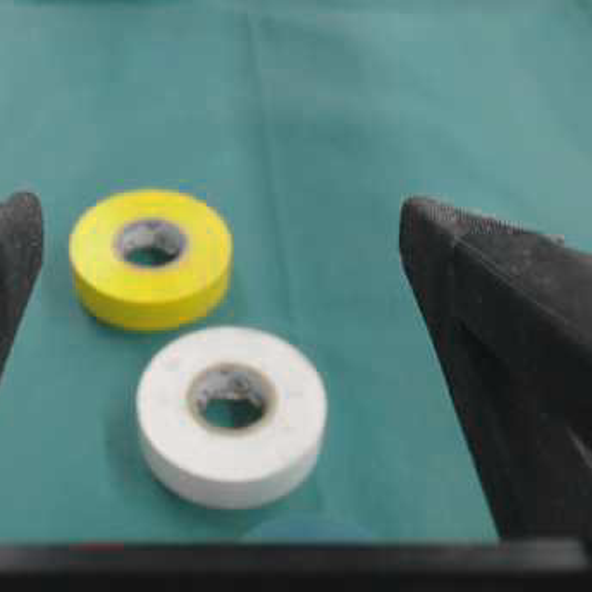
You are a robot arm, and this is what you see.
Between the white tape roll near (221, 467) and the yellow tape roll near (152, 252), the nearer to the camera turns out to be the white tape roll.
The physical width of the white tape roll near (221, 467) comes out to 75 mm.
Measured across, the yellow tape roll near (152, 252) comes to 73 mm.
